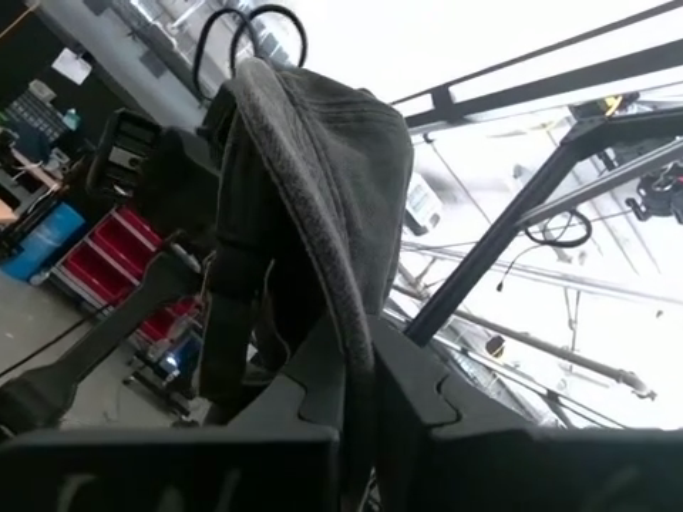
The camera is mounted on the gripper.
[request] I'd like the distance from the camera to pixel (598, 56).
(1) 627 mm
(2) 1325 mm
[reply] 2
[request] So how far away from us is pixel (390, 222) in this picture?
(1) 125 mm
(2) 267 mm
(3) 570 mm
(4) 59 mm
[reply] 1
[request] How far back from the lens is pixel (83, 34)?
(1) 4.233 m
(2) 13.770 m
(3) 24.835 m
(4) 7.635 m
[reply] 1
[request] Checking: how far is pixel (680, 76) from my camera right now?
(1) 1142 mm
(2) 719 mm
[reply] 1
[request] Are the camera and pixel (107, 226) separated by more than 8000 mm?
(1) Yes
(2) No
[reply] 2
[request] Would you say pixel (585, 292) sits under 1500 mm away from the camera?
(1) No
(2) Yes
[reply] 1
